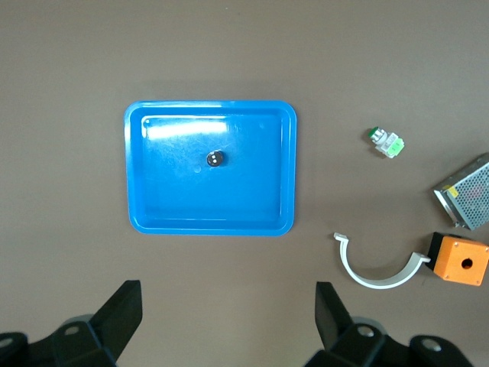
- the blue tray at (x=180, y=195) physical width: 33cm.
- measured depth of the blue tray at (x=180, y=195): 62cm.
